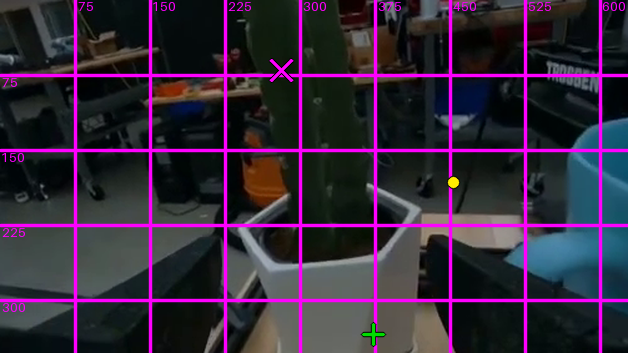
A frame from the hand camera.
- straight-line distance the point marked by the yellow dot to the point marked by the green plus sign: 2.53 metres
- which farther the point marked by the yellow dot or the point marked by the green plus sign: the point marked by the yellow dot
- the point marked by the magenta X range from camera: 0.26 metres
